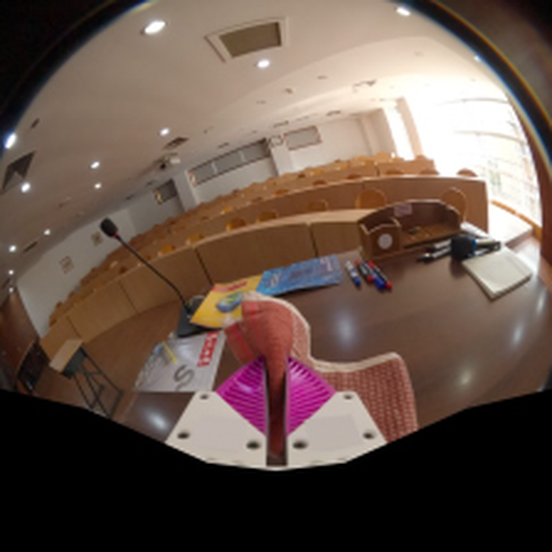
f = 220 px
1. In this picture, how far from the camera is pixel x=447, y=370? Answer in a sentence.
From where the picture was taken, pixel x=447, y=370 is about 25 cm away.
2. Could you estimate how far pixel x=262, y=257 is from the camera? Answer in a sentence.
The image puts pixel x=262, y=257 at a depth of 249 cm.
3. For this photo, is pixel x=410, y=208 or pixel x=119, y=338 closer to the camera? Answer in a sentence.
Of pixel x=410, y=208 and pixel x=119, y=338, nearest the camera position is pixel x=410, y=208.
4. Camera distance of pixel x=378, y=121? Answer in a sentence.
The camera's distance to pixel x=378, y=121 comes out to 489 cm.
